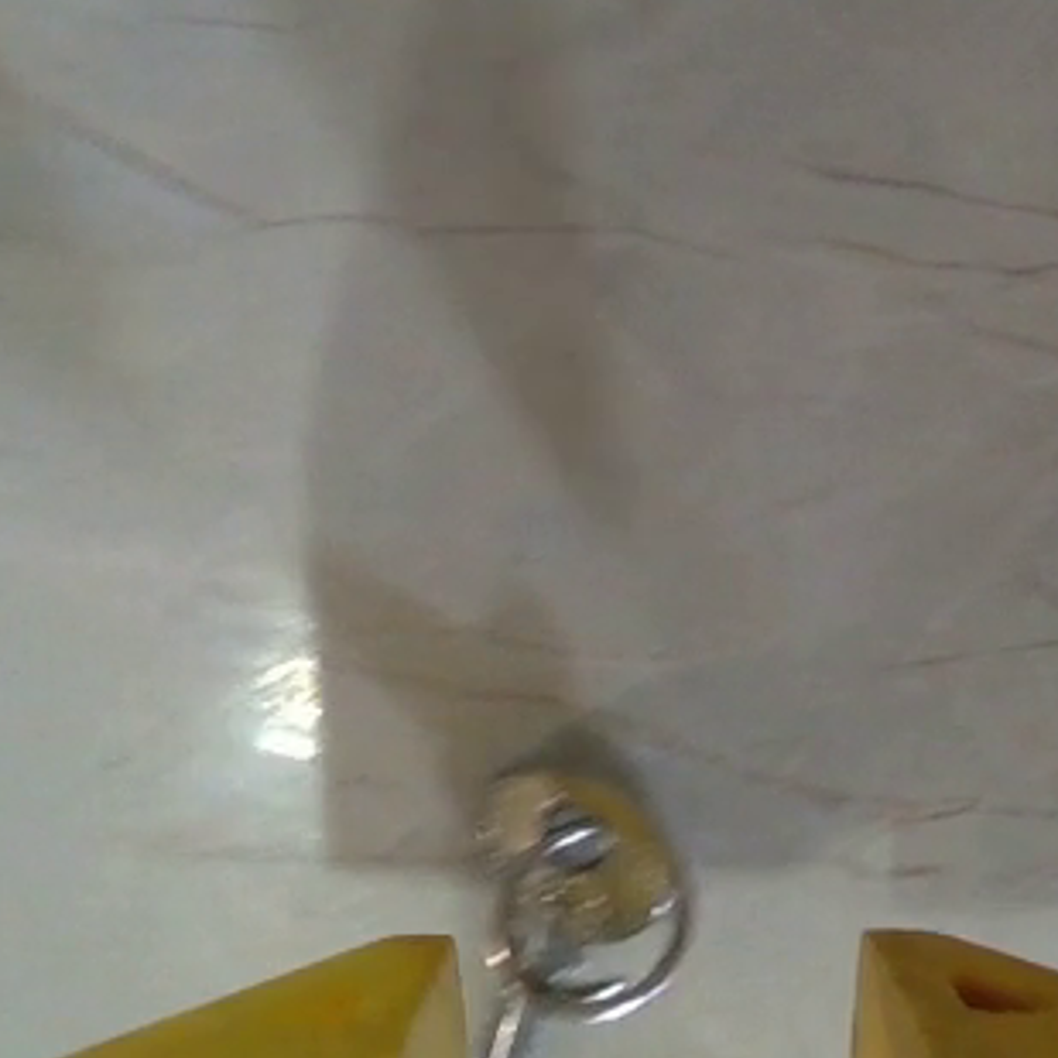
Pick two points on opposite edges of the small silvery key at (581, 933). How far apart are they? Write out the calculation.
Physical span ~ 1.5 cm
Edges: (495, 931), (686, 937)
Span in the image = sqrt((686 - 495)**2 + (937 - 931)**2) = 191 px
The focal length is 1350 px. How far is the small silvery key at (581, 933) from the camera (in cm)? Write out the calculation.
Depth = focal length * physical span / span in the image = 1350 * 1.5 / 191 = 10.6 cm
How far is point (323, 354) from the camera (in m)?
0.090
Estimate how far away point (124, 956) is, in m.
0.109
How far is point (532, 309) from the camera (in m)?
0.089
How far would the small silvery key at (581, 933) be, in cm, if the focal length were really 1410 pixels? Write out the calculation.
Depth = focal length * physical span / span in the image = 1410 * 1.5 / 191 = 11.1 cm
